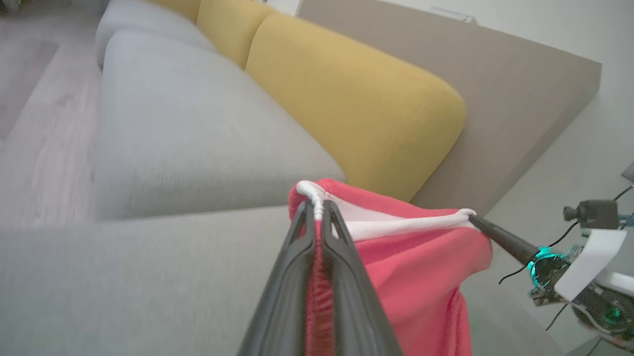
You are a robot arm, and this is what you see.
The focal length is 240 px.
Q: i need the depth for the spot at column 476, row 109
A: 78.0 centimeters.
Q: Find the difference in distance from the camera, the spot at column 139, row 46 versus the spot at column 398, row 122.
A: 15.0 centimeters.
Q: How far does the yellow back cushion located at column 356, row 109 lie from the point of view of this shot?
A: 75.4 centimeters.
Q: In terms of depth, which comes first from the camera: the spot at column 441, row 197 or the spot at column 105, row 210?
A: The spot at column 105, row 210.
